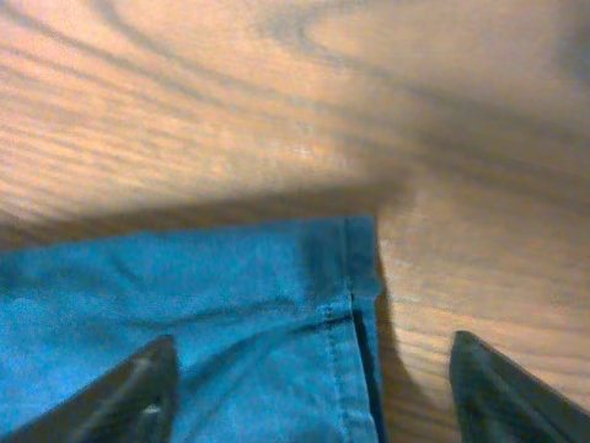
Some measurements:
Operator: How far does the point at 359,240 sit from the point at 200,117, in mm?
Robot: 101 millimetres or so.
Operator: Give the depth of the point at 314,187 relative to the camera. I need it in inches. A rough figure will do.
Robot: It's roughly 8 inches from the lens.
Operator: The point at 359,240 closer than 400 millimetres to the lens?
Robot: yes
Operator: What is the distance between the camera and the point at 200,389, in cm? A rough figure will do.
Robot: Looks like 20 centimetres.
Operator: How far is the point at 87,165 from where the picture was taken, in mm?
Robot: Close to 216 millimetres.
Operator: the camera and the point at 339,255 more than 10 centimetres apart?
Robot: yes
